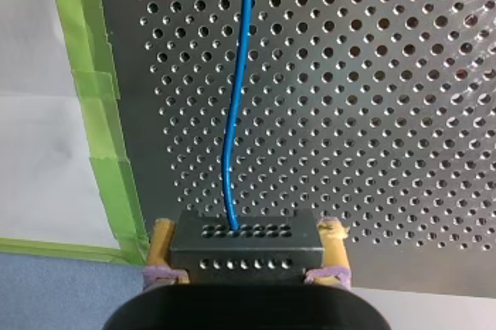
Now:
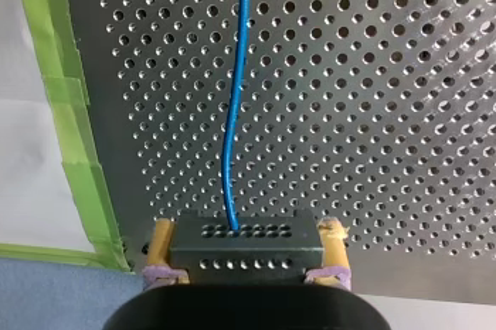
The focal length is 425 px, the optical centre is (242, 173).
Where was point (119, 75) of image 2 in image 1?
[151, 69]
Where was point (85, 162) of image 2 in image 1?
[113, 157]
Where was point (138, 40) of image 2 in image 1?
[172, 33]
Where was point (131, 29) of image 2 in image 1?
[165, 21]
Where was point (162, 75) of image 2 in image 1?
[195, 69]
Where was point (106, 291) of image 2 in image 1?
[130, 286]
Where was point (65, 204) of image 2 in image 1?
[92, 200]
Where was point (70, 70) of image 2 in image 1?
[101, 64]
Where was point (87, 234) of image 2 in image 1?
[112, 230]
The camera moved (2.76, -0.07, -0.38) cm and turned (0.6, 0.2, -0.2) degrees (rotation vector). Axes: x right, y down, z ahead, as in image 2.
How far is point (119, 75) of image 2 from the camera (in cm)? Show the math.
In image 1: (151, 69)
Lens distortion: small
With the camera's turn undone = (151, 69) rotated by (-0.6, -0.2, 0.2) degrees = (150, 73)
Disparity in x = 150 - 119 = 31 px
Pixels from centre = 150 - 242 = -92 px
Depth = (focal length * move right - pixels from centre * move ahead) / disparity = (425 * 2.76 - (-92) * (-0.38)) / 31 = (1173 - 34.96) / 31 = 1138.04 / 31 = 36.7 cm
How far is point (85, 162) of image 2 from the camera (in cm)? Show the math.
In image 1: (113, 157)
Lens distortion: small
With the camera's turn undone = (113, 157) rotated by (-0.6, -0.2, 0.2) degrees = (111, 161)
Disparity in x = 111 - 85 = 26 px
Pixels from centre = 111 - 242 = -131 px
Depth = (focal length * move right - pixels from centre * move ahead) / disparity = (425 * 2.76 - (-131) * (-0.38)) / 26 = (1173 - 49.78) / 26 = 1123.22 / 26 = 43.2 cm
